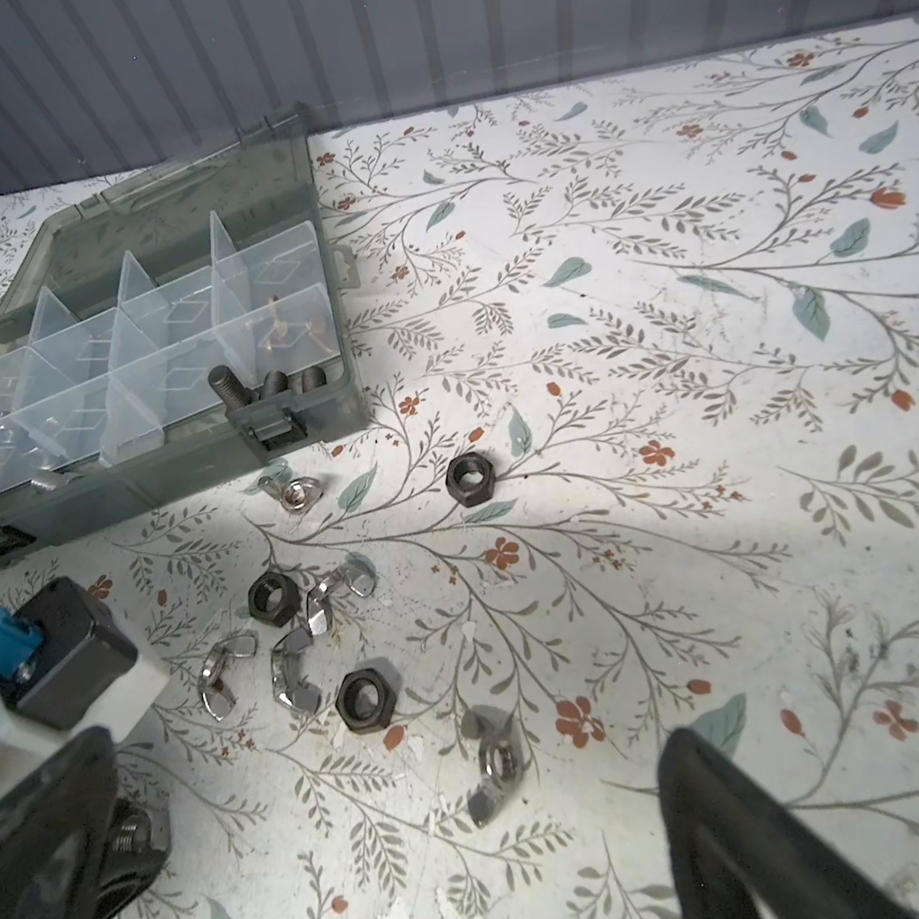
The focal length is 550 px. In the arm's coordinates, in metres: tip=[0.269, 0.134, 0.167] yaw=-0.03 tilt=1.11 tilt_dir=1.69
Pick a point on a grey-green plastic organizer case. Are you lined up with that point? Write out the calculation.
Grey-green plastic organizer case: at (145, 503)
Spot straight below the gripper: (505, 822)
Error right in the picture ≈ -0.205 m
Error up in the picture ≈ 0.158 m
Picture right, in the arm's axes = (cos(yaw), sin(yaw)) = (cos(-0.03), sin(-0.03)) = (1.000, -0.030)
Picture up, in the arm's axes = (-sin(yaw), cos(yaw)) = (0.030, 1.000)
Move = error right × picture right + error up × picture up = -0.205 × (1.000, -0.030) + 0.158 × (0.030, 1.000) = (-0.200, 0.164) m
Goal = tip + move = (0.269, 0.134) + (-0.200, 0.164) = (0.069, 0.298) m
Length of the move = √((-0.200)² + 0.164²) = 0.259 m
Lined up (within 0.02 m)? 0.259 ≥ 0.02, so no
